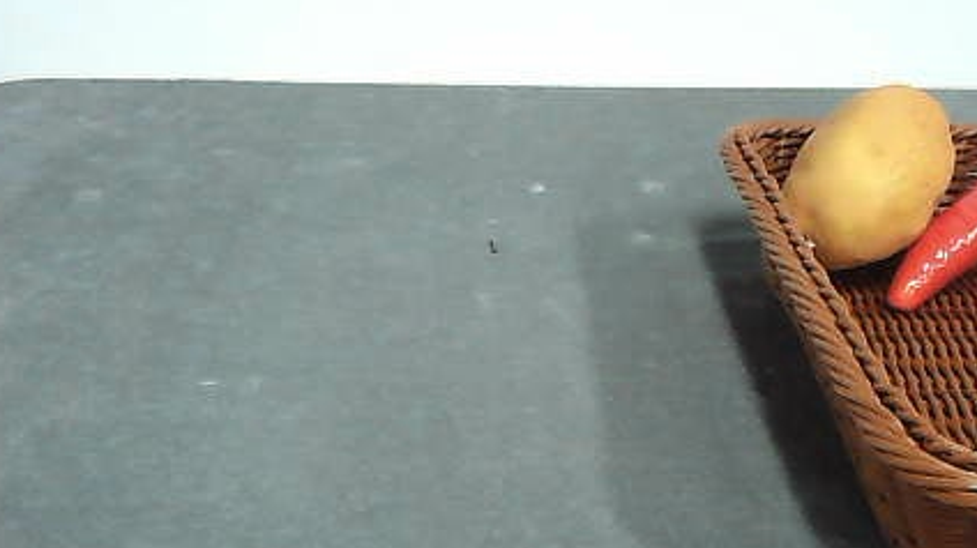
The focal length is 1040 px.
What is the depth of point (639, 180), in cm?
60.1
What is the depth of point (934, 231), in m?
0.450
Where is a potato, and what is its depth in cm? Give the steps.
Position in the image: (872, 173)
Opposite edges: (834, 111), (917, 238)
Span in pixels = √((917 - 834)² + (238 - 111)²) = 152 px
Physical span ≈ 6.5 cm
Distance = focal length · physical span / span in pixels = 1040 · 6.5 / 152 = 44.5 cm
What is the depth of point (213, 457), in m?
0.360
